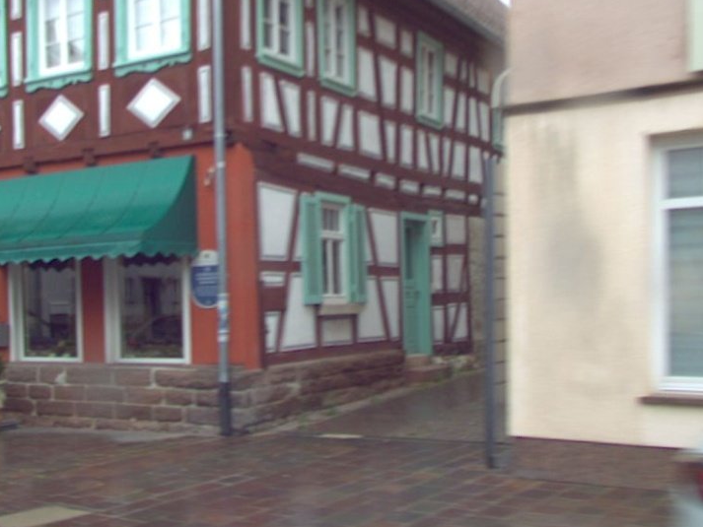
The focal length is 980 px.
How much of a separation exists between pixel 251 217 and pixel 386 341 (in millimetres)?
3882

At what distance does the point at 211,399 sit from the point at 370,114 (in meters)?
5.04

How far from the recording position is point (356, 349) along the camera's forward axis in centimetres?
1332

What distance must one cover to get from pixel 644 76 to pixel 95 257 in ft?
22.3

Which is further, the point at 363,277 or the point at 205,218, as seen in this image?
the point at 363,277

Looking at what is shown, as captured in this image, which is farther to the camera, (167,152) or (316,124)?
(316,124)

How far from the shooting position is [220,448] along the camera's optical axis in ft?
34.8

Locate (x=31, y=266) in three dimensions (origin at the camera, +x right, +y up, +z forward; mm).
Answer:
(-4343, -18, 12903)

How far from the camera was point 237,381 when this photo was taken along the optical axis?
10.6 meters

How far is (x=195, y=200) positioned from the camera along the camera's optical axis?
11068 mm

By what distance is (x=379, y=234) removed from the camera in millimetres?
14150

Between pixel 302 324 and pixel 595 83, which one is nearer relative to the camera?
pixel 595 83

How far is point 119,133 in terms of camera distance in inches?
451

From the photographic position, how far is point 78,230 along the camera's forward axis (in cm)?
1062

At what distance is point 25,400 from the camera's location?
12.0 m

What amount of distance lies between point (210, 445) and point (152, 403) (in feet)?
3.24

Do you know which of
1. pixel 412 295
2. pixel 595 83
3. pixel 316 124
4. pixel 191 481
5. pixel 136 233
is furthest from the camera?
pixel 412 295

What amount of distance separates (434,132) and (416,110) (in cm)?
85

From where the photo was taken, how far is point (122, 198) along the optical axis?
11071 mm

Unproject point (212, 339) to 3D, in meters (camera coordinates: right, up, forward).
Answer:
(-1.57, -0.83, 10.95)

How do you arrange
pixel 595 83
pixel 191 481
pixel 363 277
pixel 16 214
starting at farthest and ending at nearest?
pixel 363 277
pixel 16 214
pixel 191 481
pixel 595 83

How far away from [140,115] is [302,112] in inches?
80.5

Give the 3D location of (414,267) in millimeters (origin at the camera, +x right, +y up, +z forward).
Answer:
(958, -70, 15864)
